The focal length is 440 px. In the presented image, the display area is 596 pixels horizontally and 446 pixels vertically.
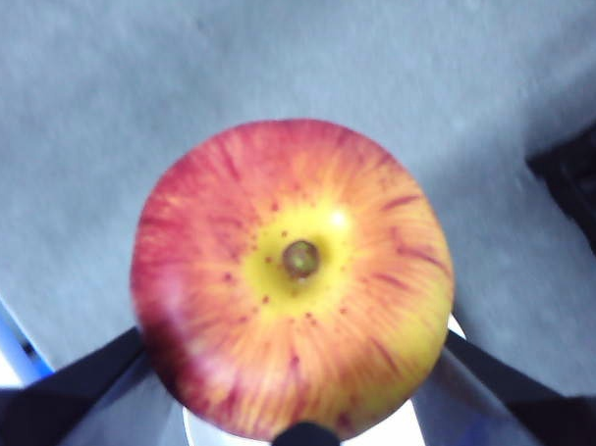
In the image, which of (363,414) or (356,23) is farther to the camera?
(356,23)

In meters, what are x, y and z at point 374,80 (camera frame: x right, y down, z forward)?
(0.056, -0.105, 0.326)

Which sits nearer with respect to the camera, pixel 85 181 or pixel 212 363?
pixel 212 363

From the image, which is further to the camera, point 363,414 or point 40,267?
point 40,267

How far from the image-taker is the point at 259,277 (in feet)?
0.268

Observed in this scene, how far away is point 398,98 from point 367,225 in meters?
0.263

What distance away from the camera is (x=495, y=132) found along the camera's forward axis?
32.1 centimetres

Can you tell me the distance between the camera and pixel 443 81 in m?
0.324

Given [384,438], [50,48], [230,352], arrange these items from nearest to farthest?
[230,352], [384,438], [50,48]

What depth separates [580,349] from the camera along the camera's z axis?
314 mm

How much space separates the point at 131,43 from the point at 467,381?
0.337 metres

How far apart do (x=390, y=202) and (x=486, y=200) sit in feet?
0.855

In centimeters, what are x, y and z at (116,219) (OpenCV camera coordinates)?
(-13.5, -0.3, 33.2)

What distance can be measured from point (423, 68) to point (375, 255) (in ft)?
0.917

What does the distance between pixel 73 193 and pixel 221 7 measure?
17.8 centimetres

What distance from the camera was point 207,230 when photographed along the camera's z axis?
0.273 ft

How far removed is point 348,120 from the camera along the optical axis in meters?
0.326

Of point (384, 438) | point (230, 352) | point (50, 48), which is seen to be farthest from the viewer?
point (50, 48)

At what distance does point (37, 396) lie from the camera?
71 millimetres

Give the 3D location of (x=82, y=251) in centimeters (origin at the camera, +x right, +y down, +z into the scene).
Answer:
(-16.0, 2.1, 33.2)

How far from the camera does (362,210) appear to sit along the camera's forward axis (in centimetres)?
8.6

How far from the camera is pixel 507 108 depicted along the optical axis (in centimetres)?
32.1

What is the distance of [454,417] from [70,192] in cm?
32.0
